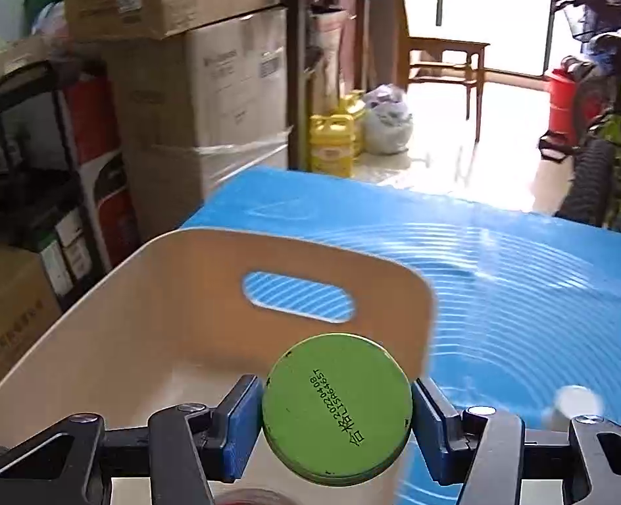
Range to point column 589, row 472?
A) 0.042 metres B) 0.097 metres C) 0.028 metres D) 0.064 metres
D)
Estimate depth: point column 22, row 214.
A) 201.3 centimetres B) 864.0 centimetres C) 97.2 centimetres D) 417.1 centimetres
C)
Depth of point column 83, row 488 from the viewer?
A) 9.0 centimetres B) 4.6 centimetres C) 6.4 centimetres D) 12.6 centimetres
C)
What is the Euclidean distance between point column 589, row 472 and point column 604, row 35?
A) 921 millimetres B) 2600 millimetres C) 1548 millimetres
A)
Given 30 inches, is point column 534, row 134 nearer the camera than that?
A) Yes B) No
B)
